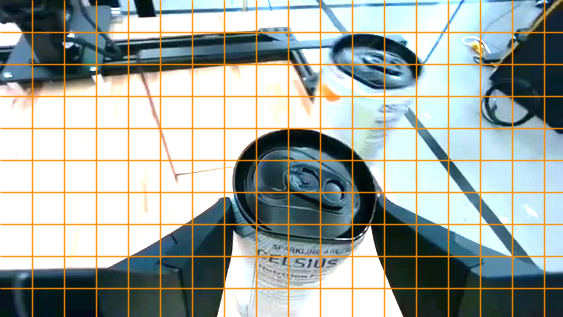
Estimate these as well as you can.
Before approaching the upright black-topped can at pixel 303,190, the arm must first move 0.2 cm to the left and 0.9 cm up.
